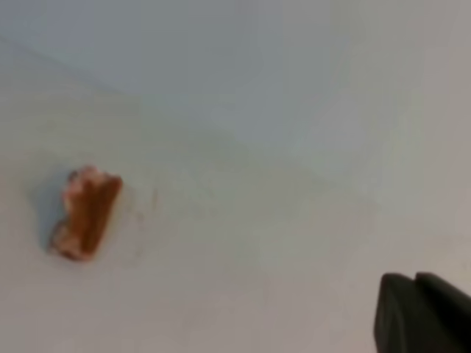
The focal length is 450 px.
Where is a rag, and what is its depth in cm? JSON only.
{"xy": [85, 213], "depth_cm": 46.4}
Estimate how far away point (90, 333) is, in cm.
38.5
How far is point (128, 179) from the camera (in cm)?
53.0
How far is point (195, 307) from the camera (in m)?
0.43
